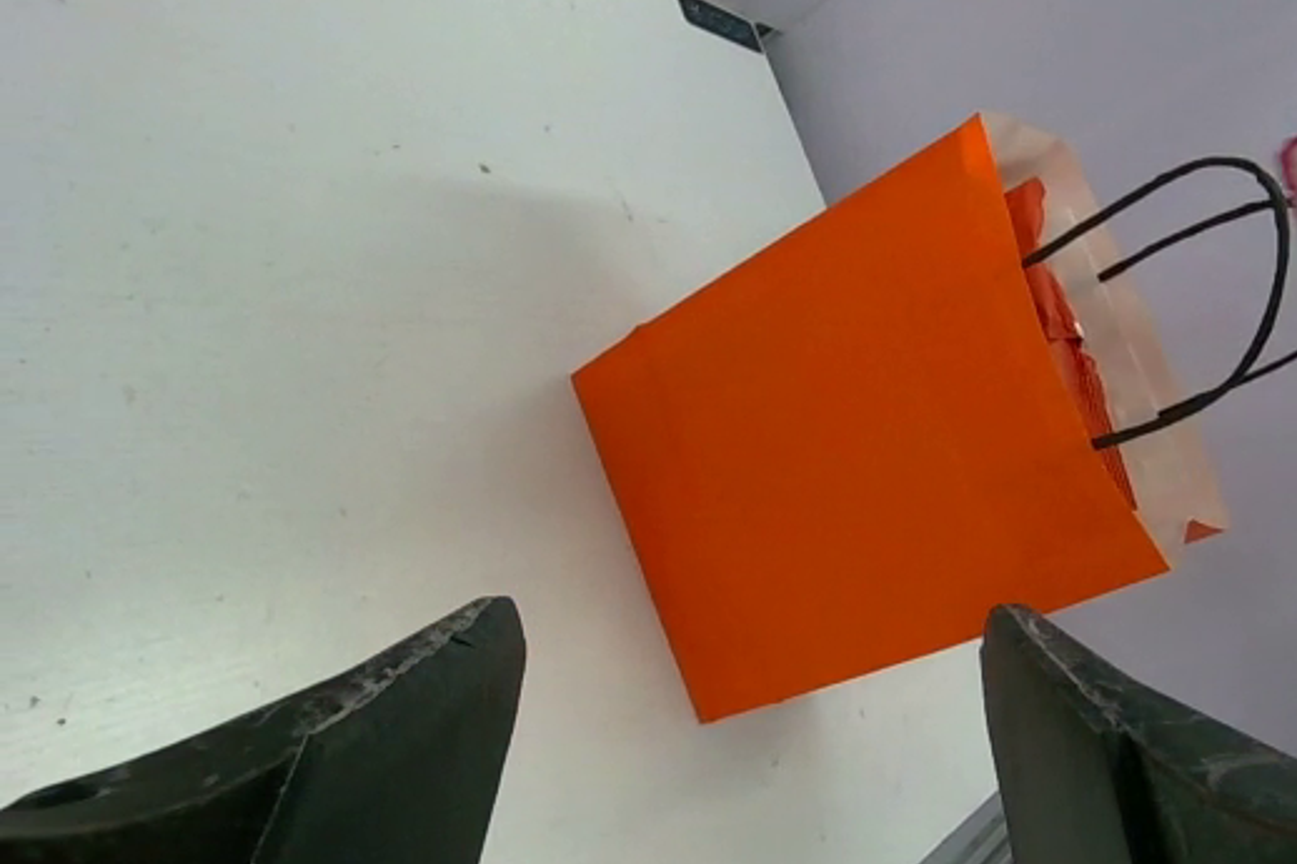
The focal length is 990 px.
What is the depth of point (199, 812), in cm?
7.1
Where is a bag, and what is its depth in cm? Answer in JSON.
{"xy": [842, 442], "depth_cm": 44.3}
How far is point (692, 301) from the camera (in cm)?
49.0
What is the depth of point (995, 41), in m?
0.83
